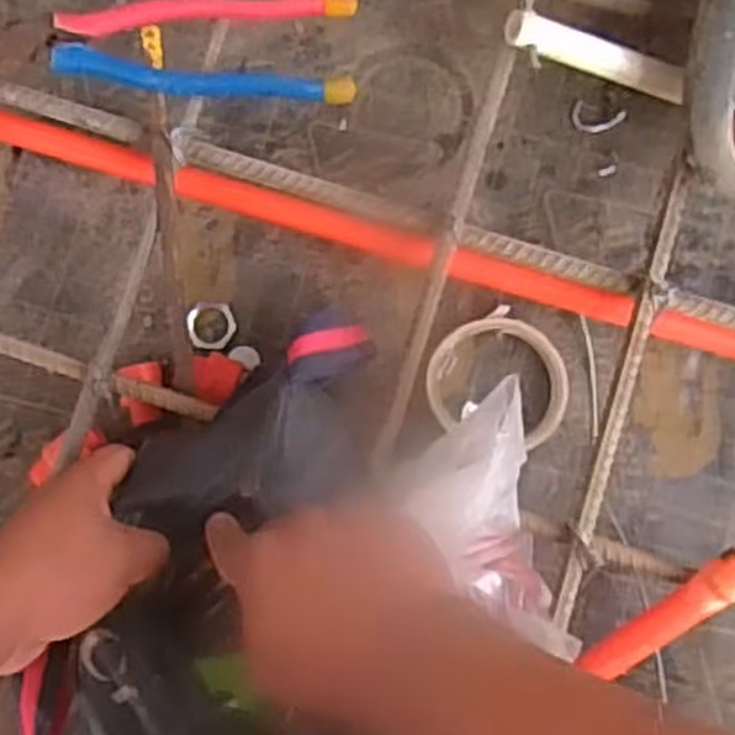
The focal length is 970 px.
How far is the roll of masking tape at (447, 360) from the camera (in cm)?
64.4
